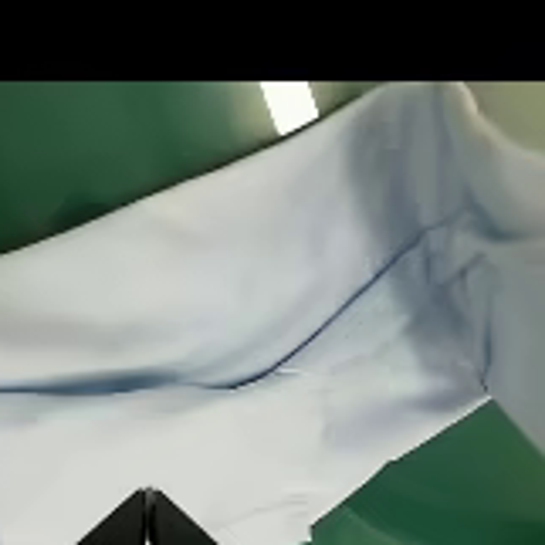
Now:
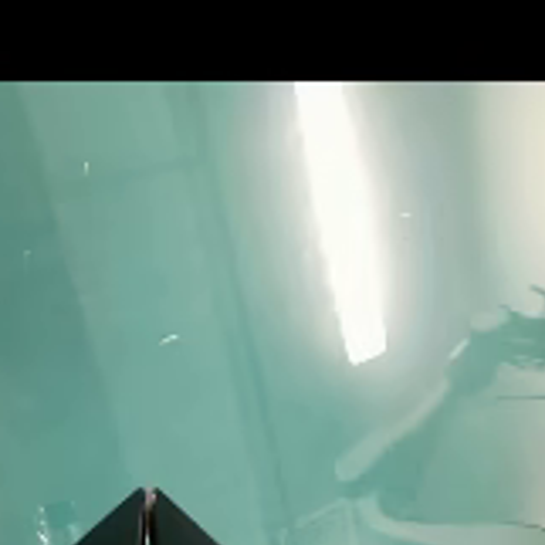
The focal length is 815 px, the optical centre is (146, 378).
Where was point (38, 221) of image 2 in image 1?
out of view
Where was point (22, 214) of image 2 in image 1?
out of view
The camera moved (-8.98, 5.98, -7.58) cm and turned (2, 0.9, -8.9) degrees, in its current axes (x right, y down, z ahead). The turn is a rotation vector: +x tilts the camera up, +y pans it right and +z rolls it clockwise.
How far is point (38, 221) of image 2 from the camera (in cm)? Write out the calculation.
Same point in image 1: out of view, so can't triangulate
Estimated depth: about 39.2 cm
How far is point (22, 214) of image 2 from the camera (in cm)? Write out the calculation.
Same point in image 1: out of view, so can't triangulate
Estimated depth: about 38.8 cm
